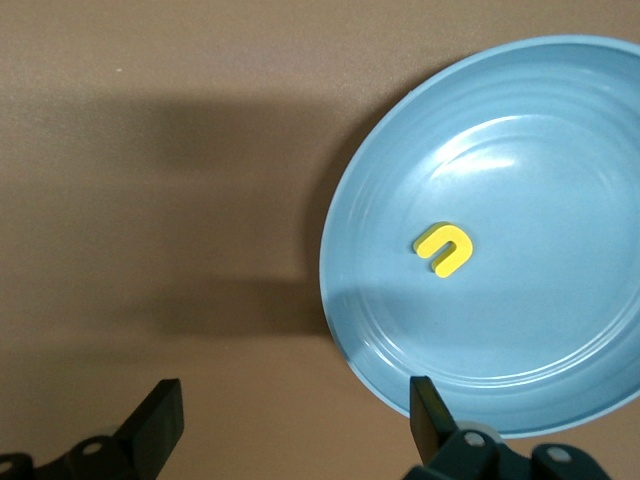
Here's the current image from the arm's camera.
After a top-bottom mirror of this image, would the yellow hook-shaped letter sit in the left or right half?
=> right
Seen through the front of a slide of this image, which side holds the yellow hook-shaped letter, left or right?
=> right
